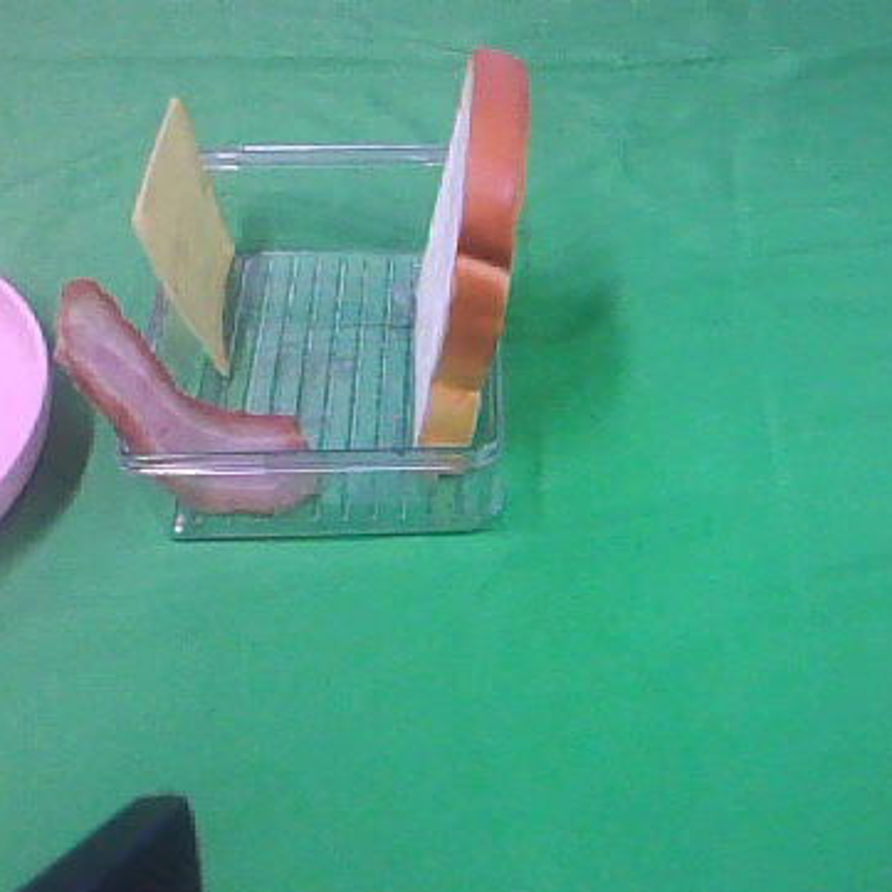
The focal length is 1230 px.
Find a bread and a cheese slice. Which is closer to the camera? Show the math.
Bread: pixel (465, 270), depth ≈ 41.2 cm
Cheese slice: pixel (181, 223), depth ≈ 49.9 cm
Compare the depths: 41.2 < 49.9
Closer: bread
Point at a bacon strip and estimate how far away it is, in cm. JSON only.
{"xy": [102, 352], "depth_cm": 41.9}
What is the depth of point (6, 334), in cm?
50.4
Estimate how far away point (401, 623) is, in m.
0.438
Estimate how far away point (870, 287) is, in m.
0.562
